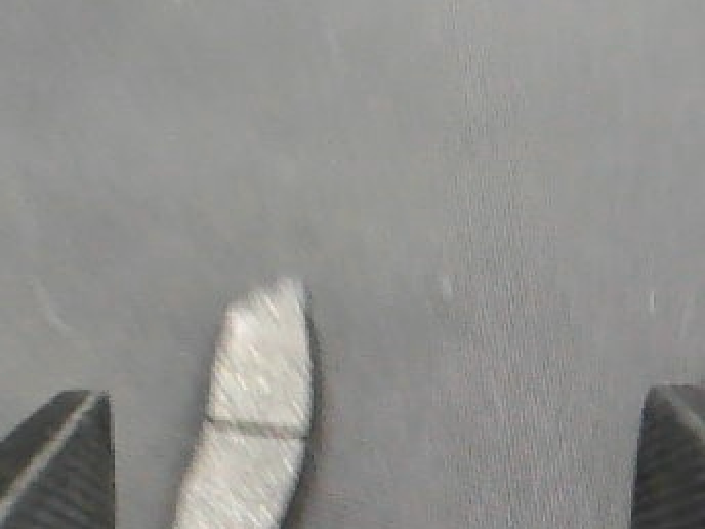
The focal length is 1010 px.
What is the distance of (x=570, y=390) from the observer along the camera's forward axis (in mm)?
345

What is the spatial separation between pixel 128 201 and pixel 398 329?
0.382 ft

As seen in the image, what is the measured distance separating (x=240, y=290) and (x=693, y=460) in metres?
0.278

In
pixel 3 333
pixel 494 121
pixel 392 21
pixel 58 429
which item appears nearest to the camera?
pixel 58 429

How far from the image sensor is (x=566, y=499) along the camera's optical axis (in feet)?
1.080

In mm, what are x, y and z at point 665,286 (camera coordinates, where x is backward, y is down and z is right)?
(-359, 8, 111)

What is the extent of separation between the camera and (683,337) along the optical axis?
1.149 feet

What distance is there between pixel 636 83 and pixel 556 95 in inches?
1.27

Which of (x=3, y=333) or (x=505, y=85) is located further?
(x=505, y=85)

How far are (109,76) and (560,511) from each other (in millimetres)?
244

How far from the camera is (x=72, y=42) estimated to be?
426mm

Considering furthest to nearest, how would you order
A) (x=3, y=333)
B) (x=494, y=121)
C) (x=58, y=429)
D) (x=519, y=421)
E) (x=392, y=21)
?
1. (x=392, y=21)
2. (x=494, y=121)
3. (x=3, y=333)
4. (x=519, y=421)
5. (x=58, y=429)

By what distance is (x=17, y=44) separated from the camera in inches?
16.83

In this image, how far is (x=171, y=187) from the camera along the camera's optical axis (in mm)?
391

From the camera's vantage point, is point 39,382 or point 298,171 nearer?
point 39,382

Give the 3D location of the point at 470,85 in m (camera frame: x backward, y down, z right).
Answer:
(-0.403, -0.072, 0.047)

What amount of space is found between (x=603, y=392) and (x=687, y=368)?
3.0cm

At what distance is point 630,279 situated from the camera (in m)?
0.360

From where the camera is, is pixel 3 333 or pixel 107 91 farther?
pixel 107 91

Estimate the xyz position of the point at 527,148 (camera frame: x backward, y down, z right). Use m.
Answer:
(-0.388, -0.045, 0.068)

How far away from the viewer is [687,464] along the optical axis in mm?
104

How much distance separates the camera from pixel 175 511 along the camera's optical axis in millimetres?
338

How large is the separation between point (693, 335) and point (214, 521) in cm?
17.2
